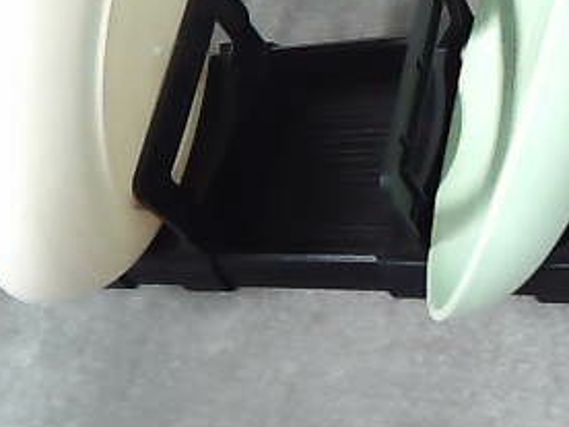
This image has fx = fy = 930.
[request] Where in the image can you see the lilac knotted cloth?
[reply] I can't see the lilac knotted cloth here.
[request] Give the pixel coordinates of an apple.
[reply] I can't spot any apple.
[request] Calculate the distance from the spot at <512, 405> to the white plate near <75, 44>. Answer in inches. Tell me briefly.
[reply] My estimate is 7 in.
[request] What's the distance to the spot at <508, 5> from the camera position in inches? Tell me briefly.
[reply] Roughly 14 in from the viewpoint.
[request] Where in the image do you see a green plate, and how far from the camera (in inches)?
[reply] <559, 38>, 8 in
